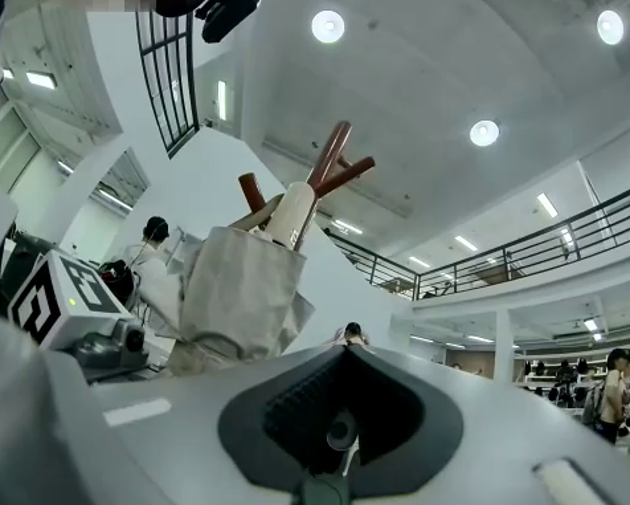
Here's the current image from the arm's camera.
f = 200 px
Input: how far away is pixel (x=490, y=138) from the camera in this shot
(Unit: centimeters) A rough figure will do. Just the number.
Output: 215
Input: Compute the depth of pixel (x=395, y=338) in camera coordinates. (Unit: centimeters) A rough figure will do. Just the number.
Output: 469
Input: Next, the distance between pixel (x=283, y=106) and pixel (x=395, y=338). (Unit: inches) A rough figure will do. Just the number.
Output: 253
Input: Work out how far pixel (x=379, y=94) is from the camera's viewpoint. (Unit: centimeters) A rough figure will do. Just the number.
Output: 321
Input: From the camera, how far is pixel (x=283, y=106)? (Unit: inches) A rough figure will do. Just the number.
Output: 165
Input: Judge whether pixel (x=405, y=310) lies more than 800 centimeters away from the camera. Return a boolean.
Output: False
